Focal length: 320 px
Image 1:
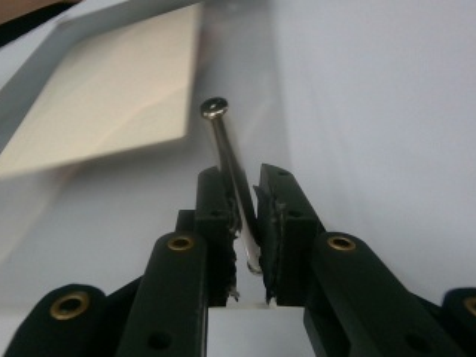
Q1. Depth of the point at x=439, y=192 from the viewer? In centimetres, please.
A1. That's 16.3 cm.

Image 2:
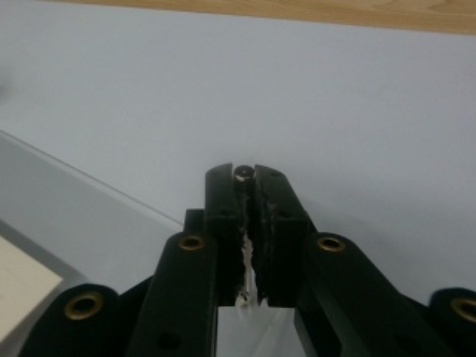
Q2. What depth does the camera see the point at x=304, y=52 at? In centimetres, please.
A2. The depth is 22.6 cm.

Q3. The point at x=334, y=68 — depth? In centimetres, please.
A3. Approximately 21.0 cm.

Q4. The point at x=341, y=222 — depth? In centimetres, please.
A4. 15.0 cm from the camera.

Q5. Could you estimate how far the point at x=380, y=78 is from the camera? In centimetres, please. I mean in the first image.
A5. I'd say 22.2 cm.

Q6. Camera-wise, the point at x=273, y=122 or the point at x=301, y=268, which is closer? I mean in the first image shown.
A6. The point at x=301, y=268 is in front.

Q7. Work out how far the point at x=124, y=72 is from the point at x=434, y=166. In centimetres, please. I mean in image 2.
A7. Around 23.0 cm, point to point.

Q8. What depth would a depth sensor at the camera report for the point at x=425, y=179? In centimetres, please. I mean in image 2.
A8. It's 15.4 cm away.

